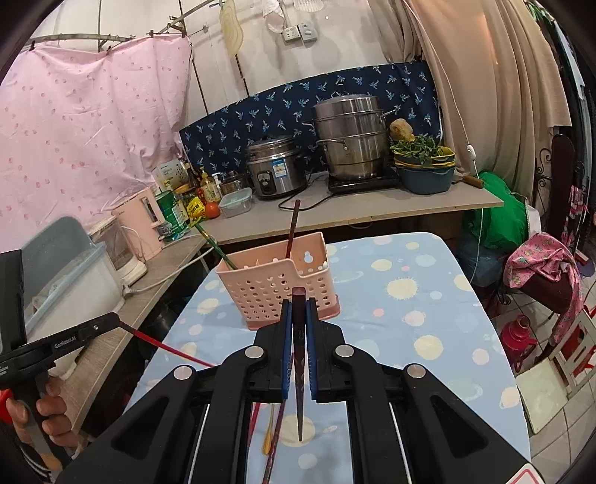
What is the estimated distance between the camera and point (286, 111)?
40.58 inches

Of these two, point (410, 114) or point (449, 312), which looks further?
point (410, 114)

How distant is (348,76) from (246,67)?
1.935 feet

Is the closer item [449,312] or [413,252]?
[449,312]

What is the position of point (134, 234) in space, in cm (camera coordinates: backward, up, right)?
(-68.6, 5.8, -60.3)

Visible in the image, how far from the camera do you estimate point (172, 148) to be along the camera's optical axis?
3.657ft

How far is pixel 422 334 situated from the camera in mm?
317

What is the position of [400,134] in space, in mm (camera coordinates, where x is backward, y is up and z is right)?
(-803, 476, 415)

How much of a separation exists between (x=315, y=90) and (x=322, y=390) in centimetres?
122.4

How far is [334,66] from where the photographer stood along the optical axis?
0.951m

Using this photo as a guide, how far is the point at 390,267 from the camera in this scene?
0.485 metres

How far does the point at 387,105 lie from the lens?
94.1 centimetres

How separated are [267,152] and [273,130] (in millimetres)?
296

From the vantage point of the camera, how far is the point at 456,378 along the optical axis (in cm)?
23.2

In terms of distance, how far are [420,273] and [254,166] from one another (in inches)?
31.12

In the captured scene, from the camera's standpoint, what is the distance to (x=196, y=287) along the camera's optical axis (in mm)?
878

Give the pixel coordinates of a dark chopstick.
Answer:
(299, 372)

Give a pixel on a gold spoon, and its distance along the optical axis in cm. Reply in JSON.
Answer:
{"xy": [269, 432], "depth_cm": 24.8}
